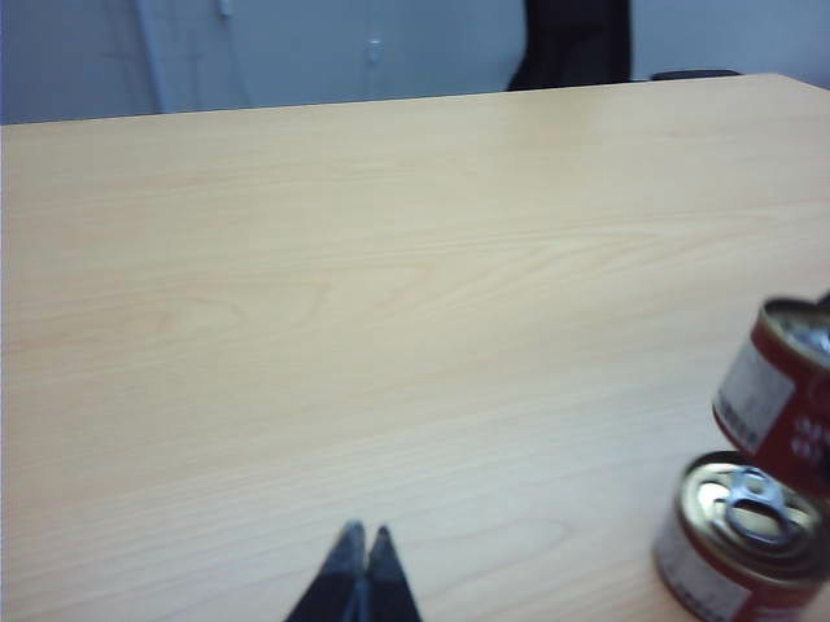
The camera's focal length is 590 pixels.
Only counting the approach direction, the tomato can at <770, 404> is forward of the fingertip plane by 0.080m.
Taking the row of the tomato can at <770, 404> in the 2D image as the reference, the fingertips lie below it.
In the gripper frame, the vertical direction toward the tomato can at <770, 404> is down.
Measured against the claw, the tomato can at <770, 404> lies right.
